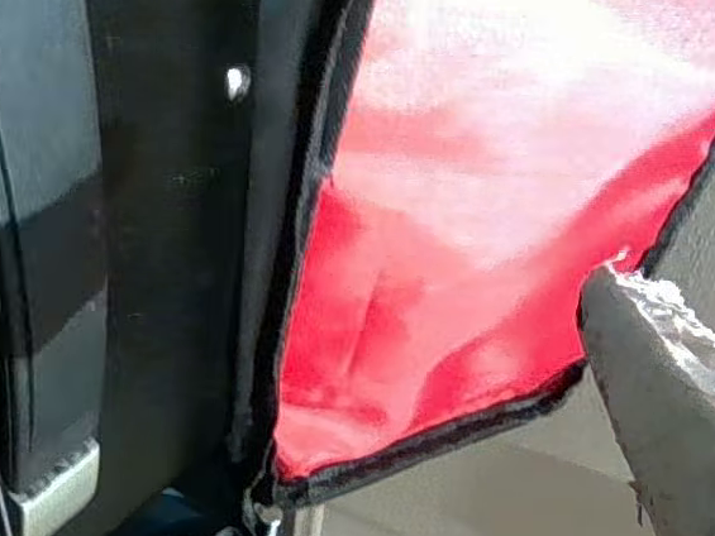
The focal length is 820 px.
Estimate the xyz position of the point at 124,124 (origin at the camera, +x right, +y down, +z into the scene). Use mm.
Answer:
(-53, -33, 183)

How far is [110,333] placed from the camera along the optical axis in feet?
0.686

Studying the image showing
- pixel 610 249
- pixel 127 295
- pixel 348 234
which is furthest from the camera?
pixel 610 249

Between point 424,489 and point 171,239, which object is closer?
point 171,239

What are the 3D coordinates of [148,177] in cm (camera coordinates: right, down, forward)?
(-5.2, -2.2, 19.9)

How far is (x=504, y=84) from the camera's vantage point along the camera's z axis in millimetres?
265

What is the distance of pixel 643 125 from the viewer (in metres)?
0.307

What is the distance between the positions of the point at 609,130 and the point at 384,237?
8.6 centimetres

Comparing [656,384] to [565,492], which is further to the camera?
[565,492]

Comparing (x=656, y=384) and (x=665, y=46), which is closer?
(x=656, y=384)

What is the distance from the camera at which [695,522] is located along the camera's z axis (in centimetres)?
9.8

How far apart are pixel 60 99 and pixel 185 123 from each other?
0.179ft

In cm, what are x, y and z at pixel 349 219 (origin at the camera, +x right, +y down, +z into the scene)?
(-0.3, -1.5, 26.6)

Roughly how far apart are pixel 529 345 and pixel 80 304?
220 mm

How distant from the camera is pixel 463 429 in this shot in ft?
1.206

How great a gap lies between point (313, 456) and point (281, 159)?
126mm

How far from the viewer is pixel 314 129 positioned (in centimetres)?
22.6

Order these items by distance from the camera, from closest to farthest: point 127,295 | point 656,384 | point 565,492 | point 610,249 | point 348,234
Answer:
point 656,384 < point 127,295 < point 348,234 < point 610,249 < point 565,492

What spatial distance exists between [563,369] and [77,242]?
266 millimetres

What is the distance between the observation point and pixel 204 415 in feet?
0.905

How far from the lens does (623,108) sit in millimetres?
296

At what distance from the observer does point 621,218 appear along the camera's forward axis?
332mm

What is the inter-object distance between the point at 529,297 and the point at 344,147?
0.115m
